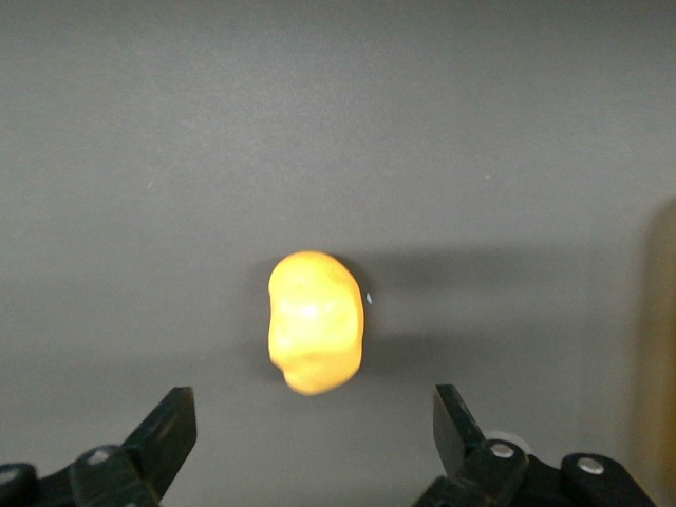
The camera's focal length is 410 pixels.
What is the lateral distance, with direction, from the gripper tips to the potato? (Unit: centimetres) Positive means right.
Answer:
-0.6
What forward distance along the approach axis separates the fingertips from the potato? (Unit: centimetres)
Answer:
9.0
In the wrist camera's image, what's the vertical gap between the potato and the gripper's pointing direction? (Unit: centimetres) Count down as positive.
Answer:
-0.6
